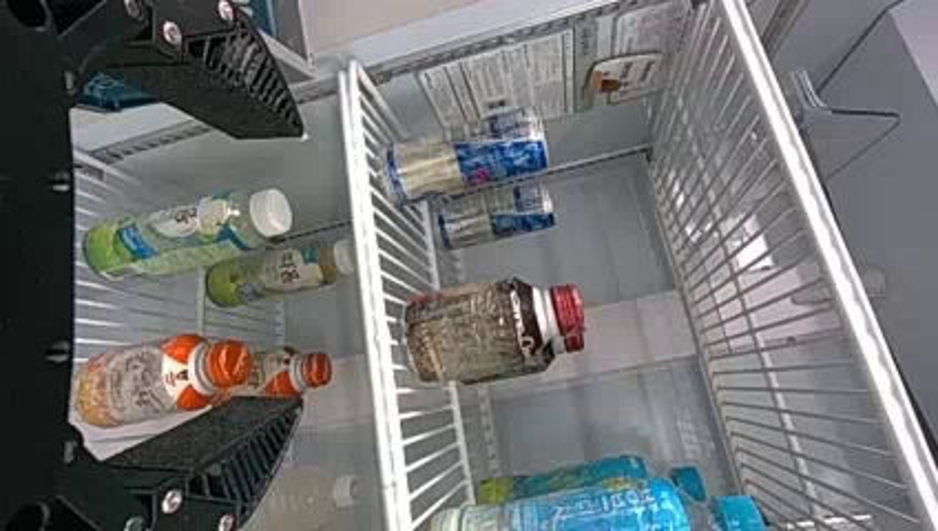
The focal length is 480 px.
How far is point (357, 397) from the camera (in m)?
0.652
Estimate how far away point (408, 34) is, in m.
0.382
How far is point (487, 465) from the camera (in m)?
0.583
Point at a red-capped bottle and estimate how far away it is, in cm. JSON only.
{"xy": [151, 381], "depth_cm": 36.6}
